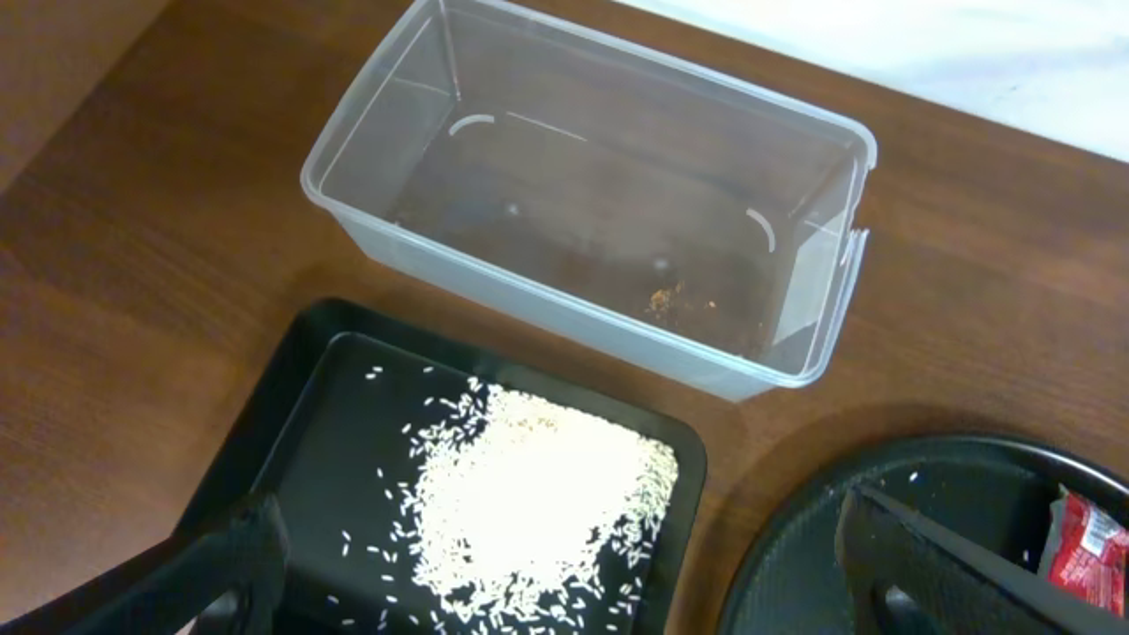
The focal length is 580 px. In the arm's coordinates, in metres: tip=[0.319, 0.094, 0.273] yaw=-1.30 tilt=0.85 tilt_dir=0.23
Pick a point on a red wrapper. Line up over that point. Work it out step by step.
Red wrapper: at (1087, 540)
Going straight down, the gripper lands at: (546, 544)
Gap right in the picture ~ 0.333 m
Gap up in the picture ~ 0.003 m
Picture right, in the arm's axes = (cos(yaw), sin(yaw)) = (cos(-1.30), sin(-1.30)) = (0.267, -0.964)
Picture up, in the arm's axes = (-sin(yaw), cos(yaw)) = (0.964, 0.267)
Move = gap right * picture right + gap up * picture up = 0.333 * (0.267, -0.964) + 0.003 * (0.964, 0.267) = (0.092, -0.320) m
Target = tip + move = (0.319, 0.094) + (0.092, -0.320) = (0.411, -0.226) m
Length of the move = sqrt(0.092**2 + (-0.320)**2) = 0.333 m
Lined up before the move (within 0.02 m)? 0.333 >= 0.02, so no
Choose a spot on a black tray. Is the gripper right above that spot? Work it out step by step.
Black tray: at (314, 434)
Going straight down, the gripper lands at: (546, 544)
Gap right in the picture ~ -0.151 m
Gap up in the picture ~ 0.065 m
Picture right, in the arm's axes = (cos(yaw), sin(yaw)) = (cos(-1.30), sin(-1.30)) = (0.267, -0.964)
Picture up, in the arm's axes = (-sin(yaw), cos(yaw)) = (0.964, 0.267)
Move = gap right * picture right + gap up * picture up = -0.151 * (0.267, -0.964) + 0.065 * (0.964, 0.267) = (0.022, 0.163) m
Target = tip + move = (0.319, 0.094) + (0.022, 0.163) = (0.341, 0.257) m
Length of the move = sqrt(0.022**2 + 0.163**2) = 0.164 m
Lined up (within 0.02 m)? 0.164 >= 0.02, so no
